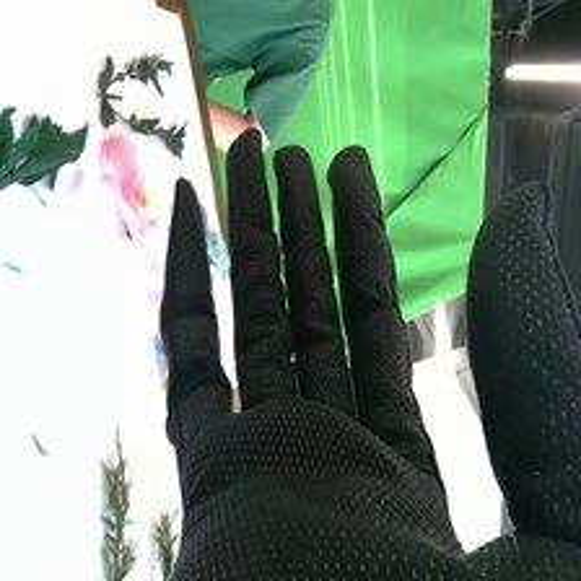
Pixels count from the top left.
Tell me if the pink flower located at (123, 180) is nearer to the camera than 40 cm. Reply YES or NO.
YES
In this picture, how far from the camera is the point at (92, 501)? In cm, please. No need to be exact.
around 17 cm
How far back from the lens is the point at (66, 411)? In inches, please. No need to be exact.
around 6 in
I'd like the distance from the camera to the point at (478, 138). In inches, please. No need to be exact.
around 63 in
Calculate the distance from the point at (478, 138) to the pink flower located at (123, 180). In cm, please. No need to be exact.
around 185 cm
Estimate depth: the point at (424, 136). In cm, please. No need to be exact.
around 159 cm
